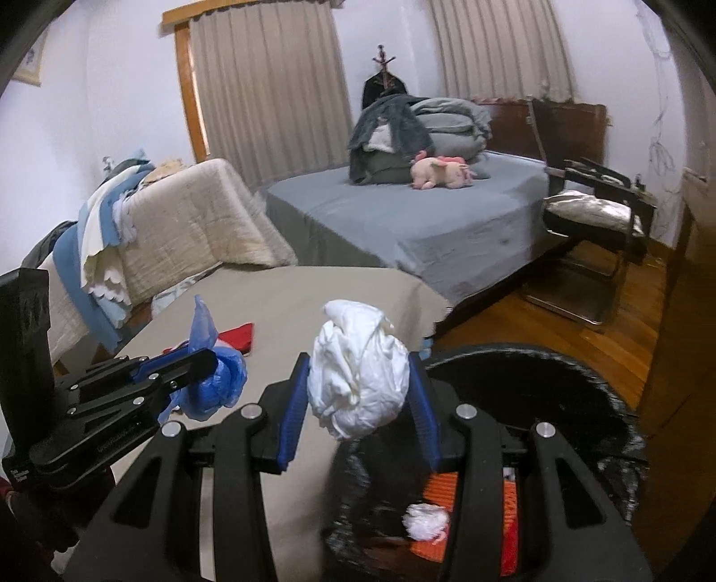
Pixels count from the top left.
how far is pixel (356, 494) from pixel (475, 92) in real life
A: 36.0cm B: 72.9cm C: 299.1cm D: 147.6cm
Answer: C
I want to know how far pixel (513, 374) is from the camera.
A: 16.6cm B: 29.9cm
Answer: B
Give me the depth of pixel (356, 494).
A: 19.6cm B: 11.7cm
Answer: A
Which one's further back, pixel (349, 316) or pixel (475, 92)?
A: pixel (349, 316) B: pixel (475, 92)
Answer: B
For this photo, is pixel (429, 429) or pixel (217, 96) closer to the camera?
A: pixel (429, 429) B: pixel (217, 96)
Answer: A
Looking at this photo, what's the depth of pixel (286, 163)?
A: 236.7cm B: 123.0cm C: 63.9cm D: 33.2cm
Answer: A
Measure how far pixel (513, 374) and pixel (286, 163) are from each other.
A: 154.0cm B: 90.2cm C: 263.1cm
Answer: C
